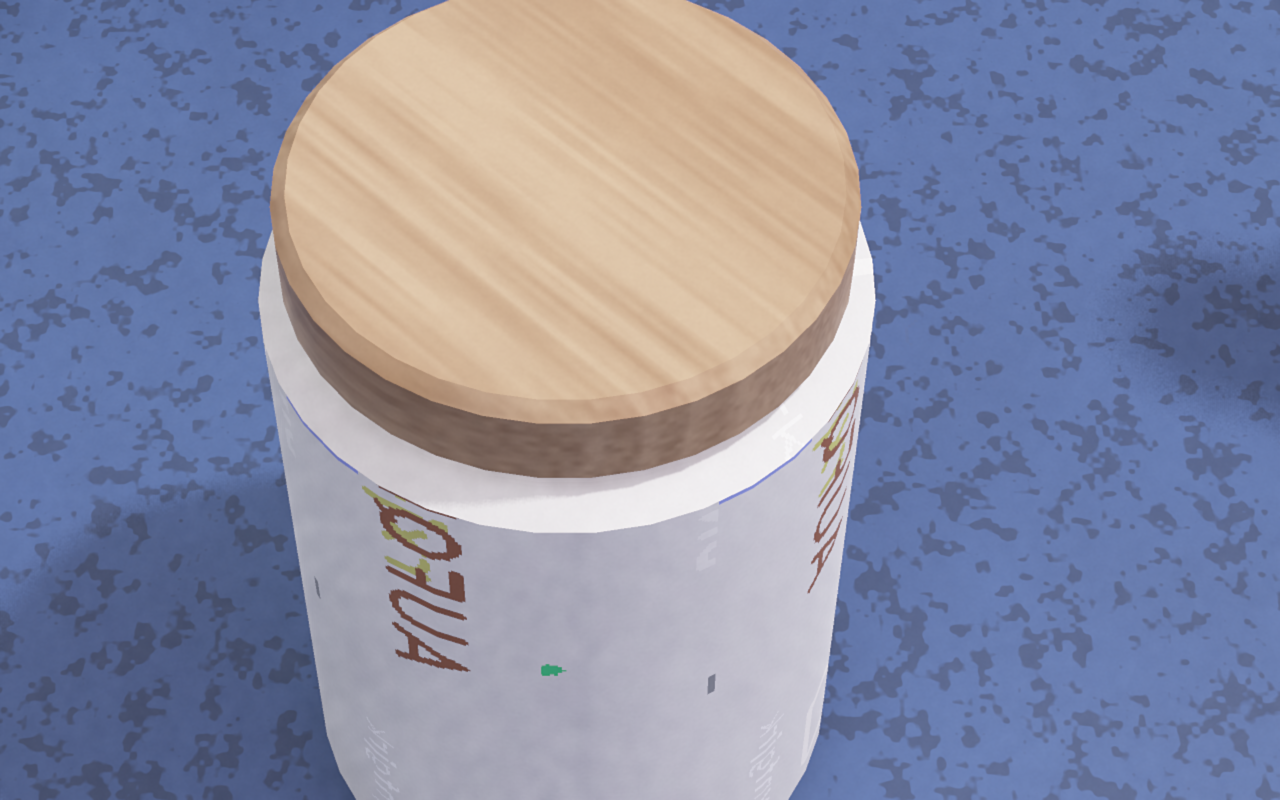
Need the farther of the surface at column 594, row 332 and the surface at column 869, row 192 from the camera.
Answer:
the surface at column 869, row 192
Which of the surface at column 759, row 239 or the surface at column 745, row 7 is the shorter distance from the camera?
Answer:
the surface at column 759, row 239
how far apart the surface at column 869, row 192 and the jar located at column 568, row 400
In centimeters, please. Round it. Spell it out.
Answer:
twenty centimetres
What's the range from the camera to the jar located at column 568, row 400 in centimeters? Round it. Spell it out.
Answer:
thirty-one centimetres
From where this photo was taken, how far away is the surface at column 359, row 355 in centimeters? Round it. Spell it out.
Answer:
thirty-two centimetres
Give me the range from the camera to the surface at column 479, row 226. In centimeters, please. Round it. Spell it out.
Answer:
thirty-three centimetres
How far away does the surface at column 863, row 196 sit from the point where this was shot in centimeters? Round it. Spell it out.
Answer:
fifty centimetres
What's the 3D distance the surface at column 745, row 7 to the surface at column 759, row 239 in centimeters? Round it. Spell it out.
Answer:
twenty-one centimetres
